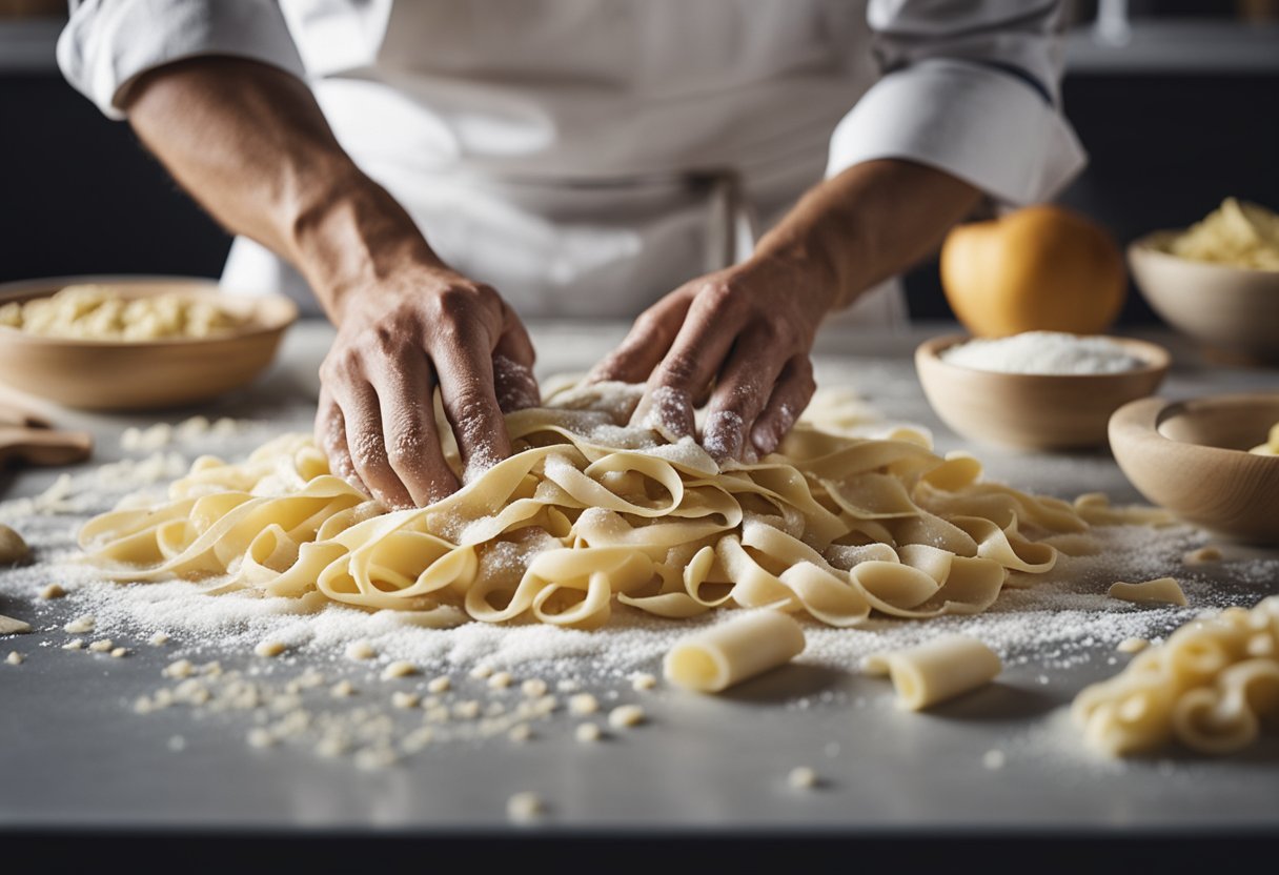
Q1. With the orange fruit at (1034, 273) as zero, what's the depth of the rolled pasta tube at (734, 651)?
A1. -50.2 cm

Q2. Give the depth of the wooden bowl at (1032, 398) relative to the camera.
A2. 113.0 cm

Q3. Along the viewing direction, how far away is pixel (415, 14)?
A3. 128.6 cm

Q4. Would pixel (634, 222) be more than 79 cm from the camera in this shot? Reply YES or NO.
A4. YES

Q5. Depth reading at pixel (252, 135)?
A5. 117.4 cm

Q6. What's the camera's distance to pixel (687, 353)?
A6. 101.4 cm

